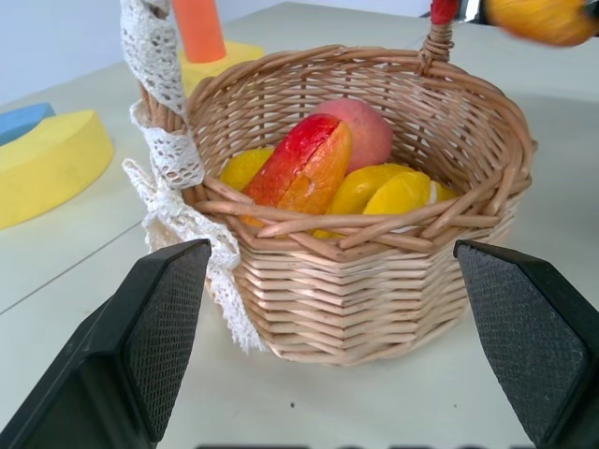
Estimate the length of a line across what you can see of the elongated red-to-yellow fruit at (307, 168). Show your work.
Real size: about 4.5 cm
Edges: (278, 145), (336, 190)
Apparent size = sqrt((336 - 278)^2 + (190 - 145)^2) = 73 px
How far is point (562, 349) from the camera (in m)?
0.062
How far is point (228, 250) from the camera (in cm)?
15.2
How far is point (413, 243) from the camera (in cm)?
13.8
